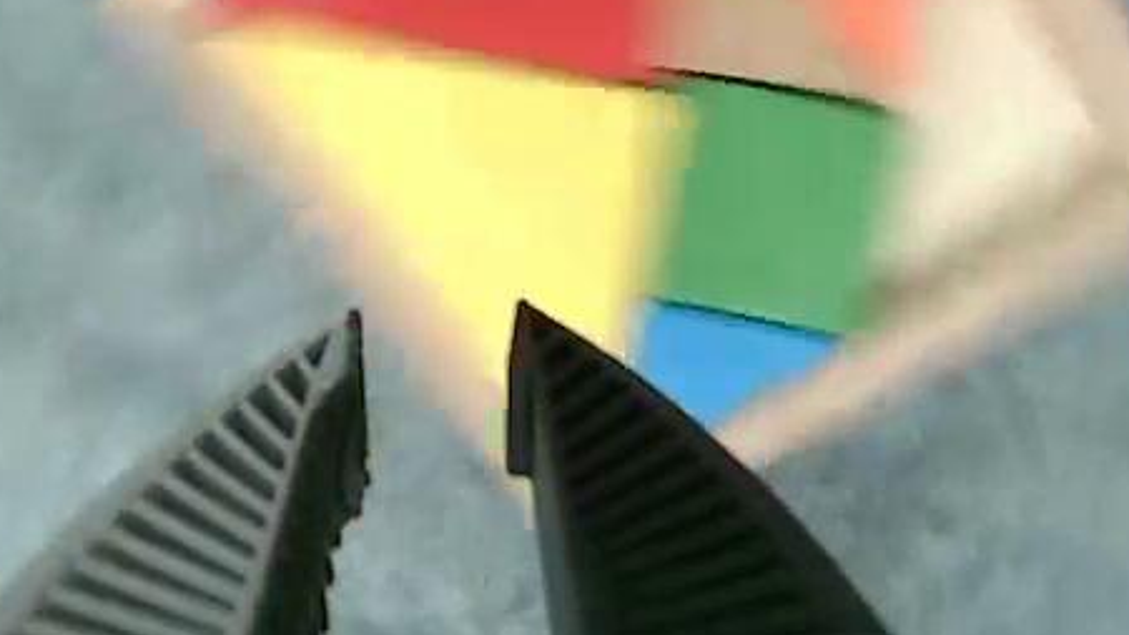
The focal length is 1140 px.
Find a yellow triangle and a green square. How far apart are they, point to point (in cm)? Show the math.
Yellow triangle: at (503, 181), depth ~ 16.5 cm
Green square: at (781, 181), depth ~ 16.3 cm
Gap in the image plane ~ 4.0 cm
Depth gap = 16.5 - 16.3 = 0.2 cm
Total distance = sqrt(gap in the image plane**2 + depth gap**2) = sqrt(4.0**2 + 0.2**2) = 4.0 cm
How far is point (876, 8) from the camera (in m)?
0.155
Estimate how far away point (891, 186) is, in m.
0.166
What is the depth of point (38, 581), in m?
0.088
